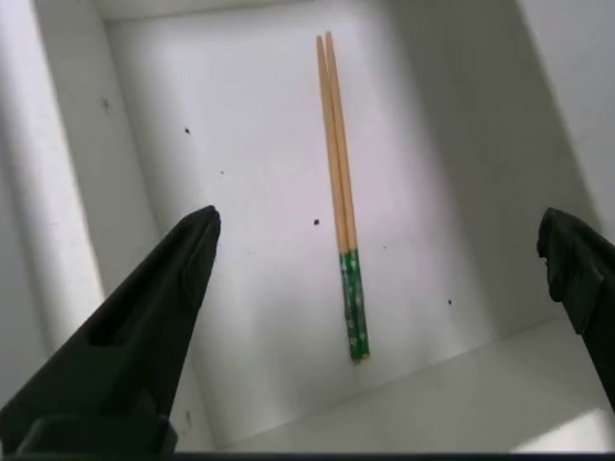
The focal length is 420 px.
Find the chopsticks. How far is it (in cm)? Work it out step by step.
Pixel: (345, 205)
Endpoints: (324, 34), (360, 360)
Size in pixels = √((360 - 324)² + (360 - 34)²) = 328 px
Real size ≈ 24.2 cm
Depth = focal length × real size / size in pixels = 420 × 24.2 / 328 = 31.0 cm
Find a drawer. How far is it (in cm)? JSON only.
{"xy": [22, 192], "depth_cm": 12.5}
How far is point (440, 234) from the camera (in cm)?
31.4
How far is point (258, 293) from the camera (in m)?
0.281
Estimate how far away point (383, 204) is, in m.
0.309
